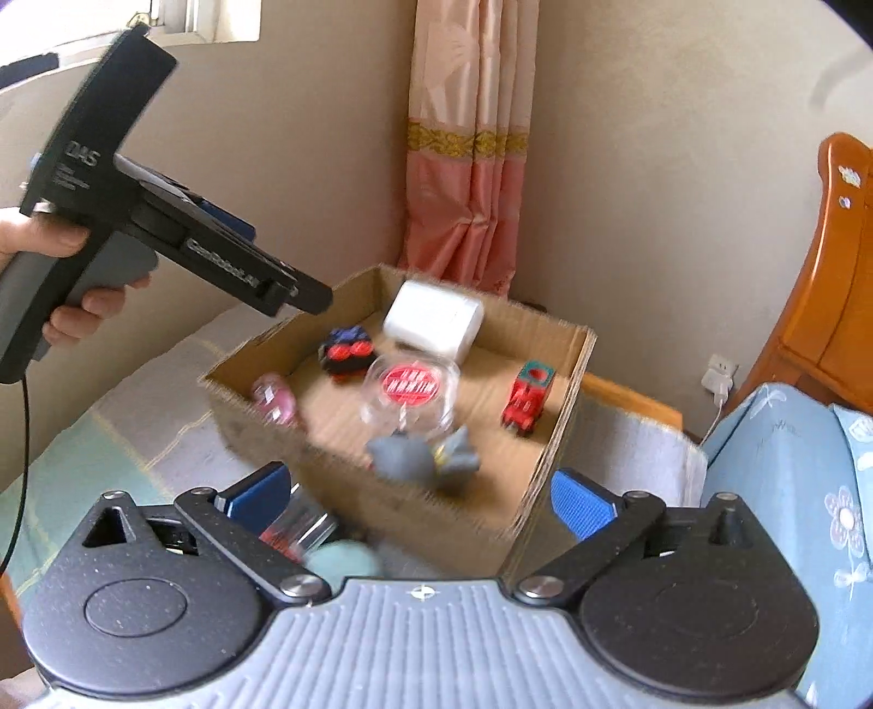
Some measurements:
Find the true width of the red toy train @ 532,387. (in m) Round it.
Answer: Roughly 0.03 metres
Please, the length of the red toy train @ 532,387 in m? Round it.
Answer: Roughly 0.06 metres
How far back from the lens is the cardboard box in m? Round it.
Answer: Roughly 0.21 metres
